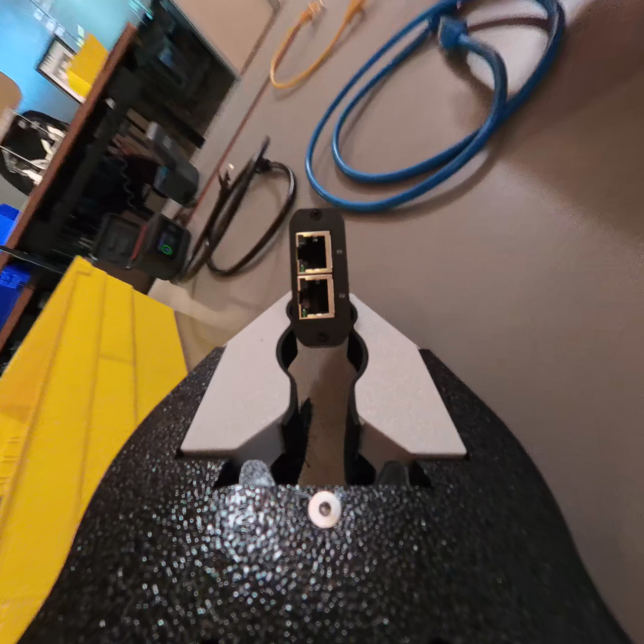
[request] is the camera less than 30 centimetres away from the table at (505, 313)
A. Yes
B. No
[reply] A
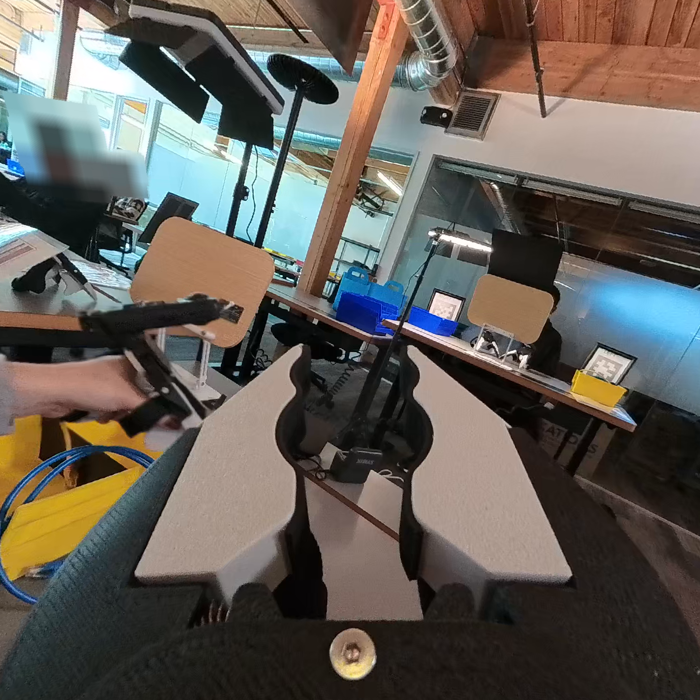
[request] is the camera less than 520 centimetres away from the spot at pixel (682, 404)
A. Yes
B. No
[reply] A
